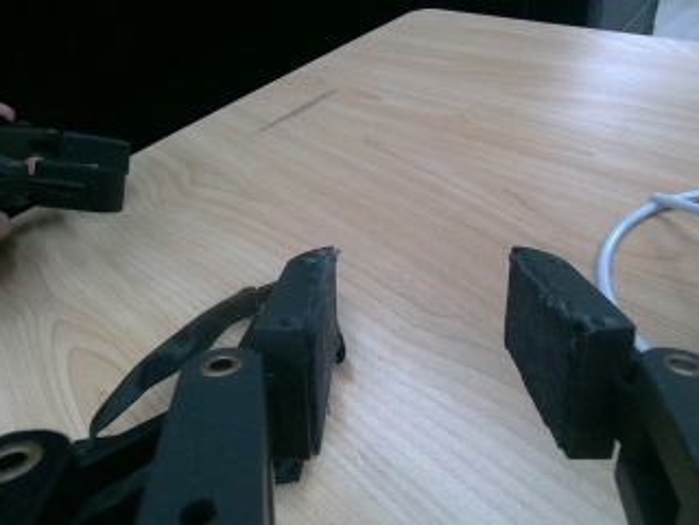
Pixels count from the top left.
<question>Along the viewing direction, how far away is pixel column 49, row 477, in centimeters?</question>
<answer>Approximately 5.4 centimeters.</answer>
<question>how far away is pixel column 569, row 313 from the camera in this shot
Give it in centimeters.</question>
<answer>Approximately 7.3 centimeters.</answer>
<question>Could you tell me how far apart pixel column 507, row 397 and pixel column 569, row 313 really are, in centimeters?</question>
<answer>Approximately 11.8 centimeters.</answer>
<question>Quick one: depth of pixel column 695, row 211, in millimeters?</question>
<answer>Approximately 209 millimeters.</answer>
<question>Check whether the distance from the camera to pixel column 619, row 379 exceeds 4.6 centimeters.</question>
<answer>Yes.</answer>
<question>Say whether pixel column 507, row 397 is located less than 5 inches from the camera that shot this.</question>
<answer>No.</answer>
